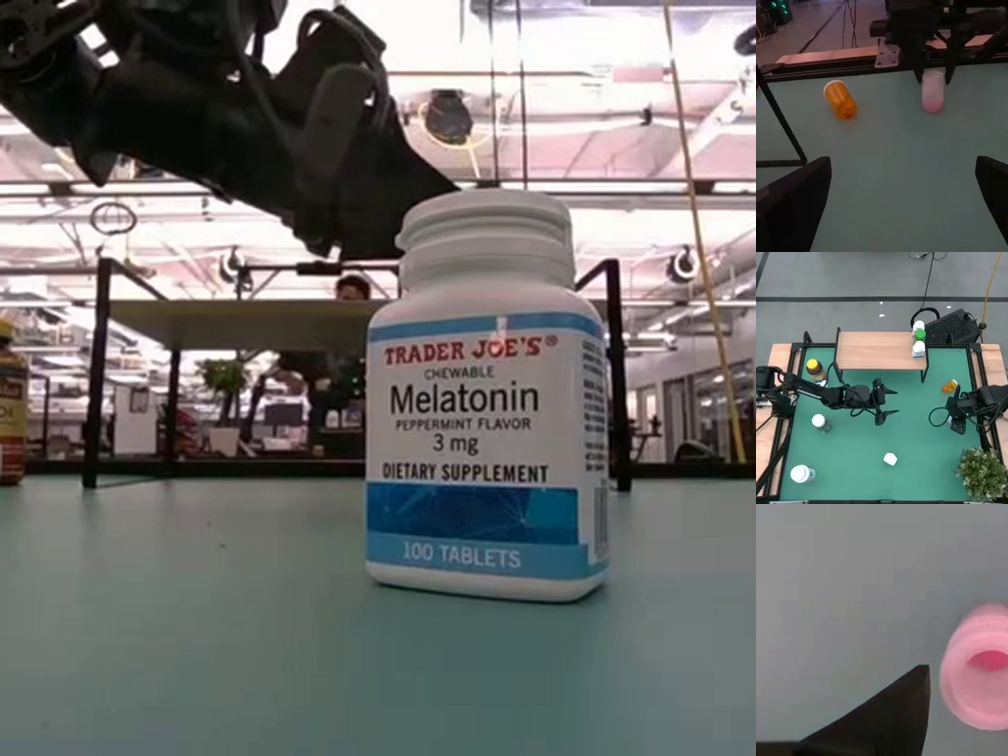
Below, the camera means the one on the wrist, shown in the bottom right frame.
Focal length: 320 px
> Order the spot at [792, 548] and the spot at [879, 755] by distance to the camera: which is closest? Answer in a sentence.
The nearer one is the spot at [879, 755].
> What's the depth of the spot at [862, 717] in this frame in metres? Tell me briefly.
Depth: 0.071 m.
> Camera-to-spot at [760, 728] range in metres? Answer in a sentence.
It's 0.195 m away.
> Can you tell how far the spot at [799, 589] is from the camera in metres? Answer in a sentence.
The spot at [799, 589] sits about 0.171 m away.
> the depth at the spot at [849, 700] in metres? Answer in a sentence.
I'd say 0.173 m.
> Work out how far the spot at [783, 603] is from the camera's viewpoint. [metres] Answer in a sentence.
I'd say 0.175 m.
